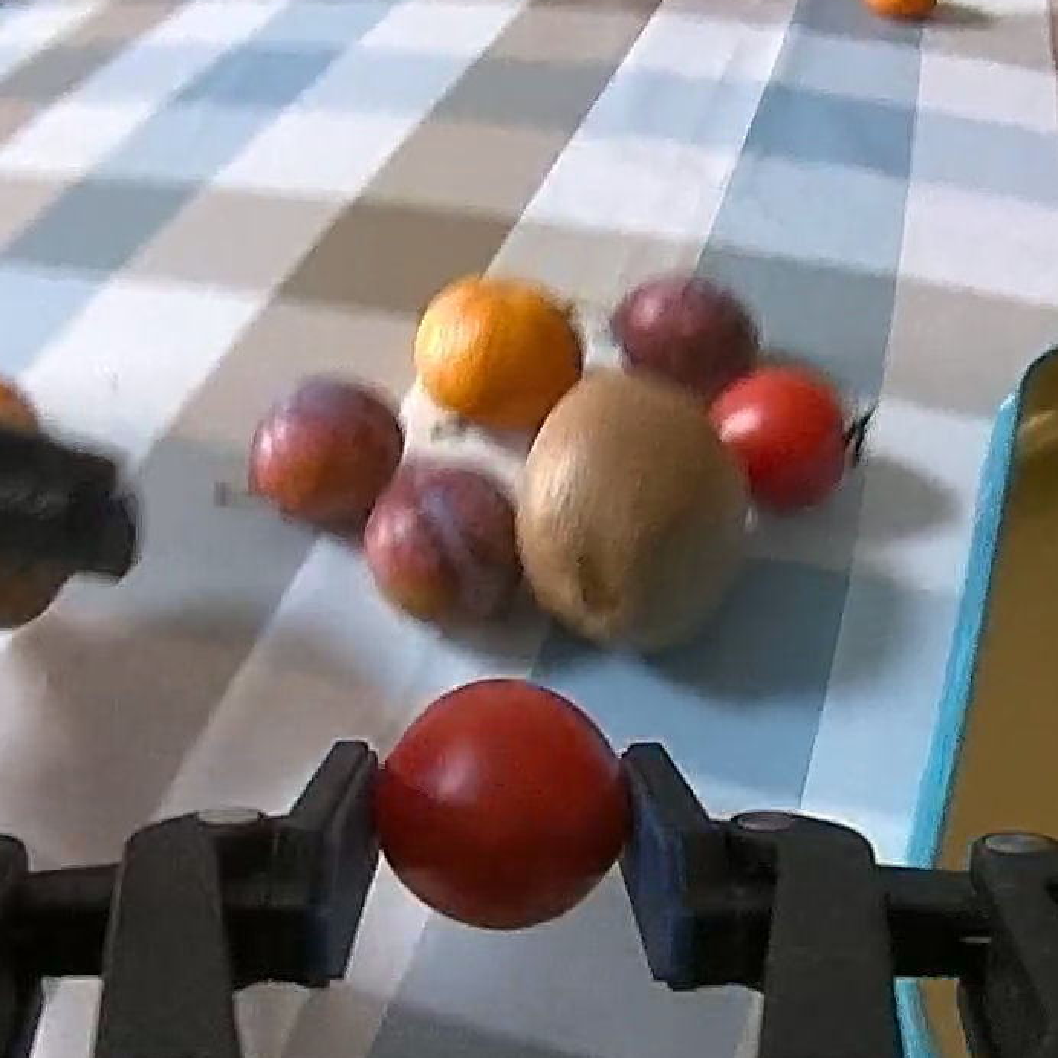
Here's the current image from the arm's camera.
> Is the kiwi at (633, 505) on the right-hand or left-hand side of the plum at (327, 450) in this picture?
Right.
> Would the gripper, opening to 20 millimetres, be wide enough for the kiwi? Write 1 for yes and 0 for no.
0
> in this photo, which way does the small red tomato at (786, 430) have to slide to end up at the plum: right or left?
Left.
